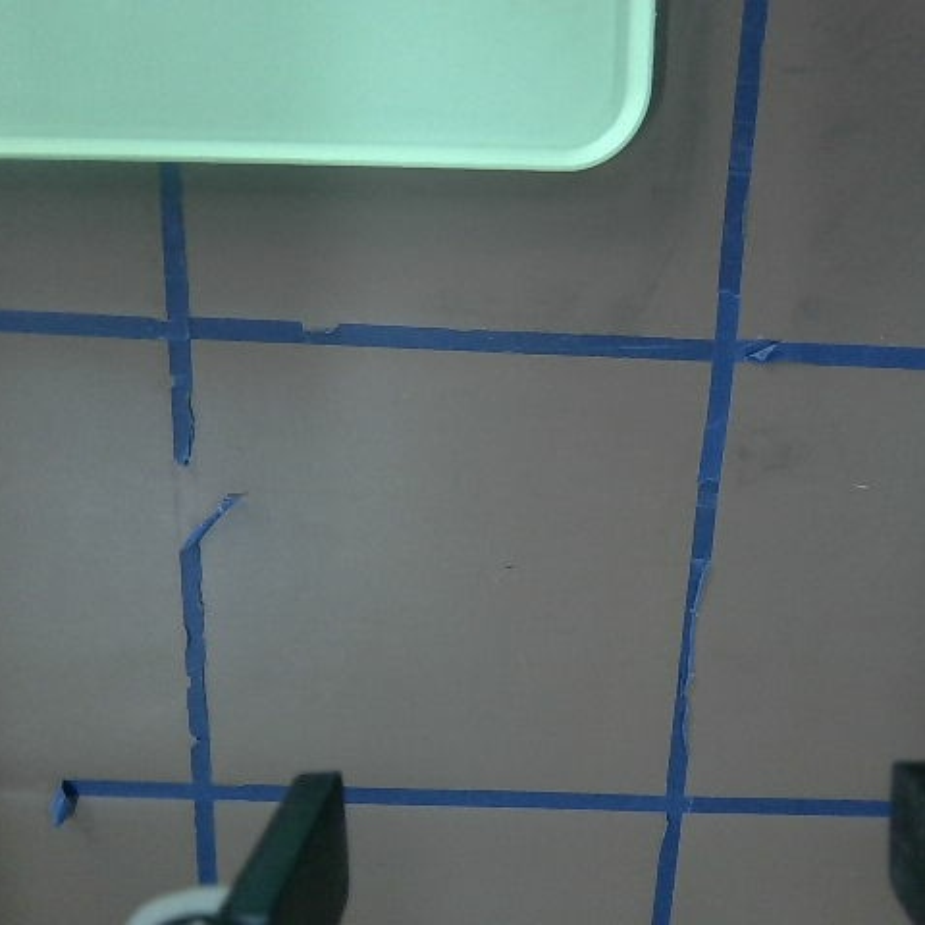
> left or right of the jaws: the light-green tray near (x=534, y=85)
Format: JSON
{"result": "left"}
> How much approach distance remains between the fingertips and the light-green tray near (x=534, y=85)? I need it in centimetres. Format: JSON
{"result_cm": 23.4}
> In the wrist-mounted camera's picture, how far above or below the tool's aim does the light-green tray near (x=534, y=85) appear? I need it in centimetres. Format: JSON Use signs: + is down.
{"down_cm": -19.3}
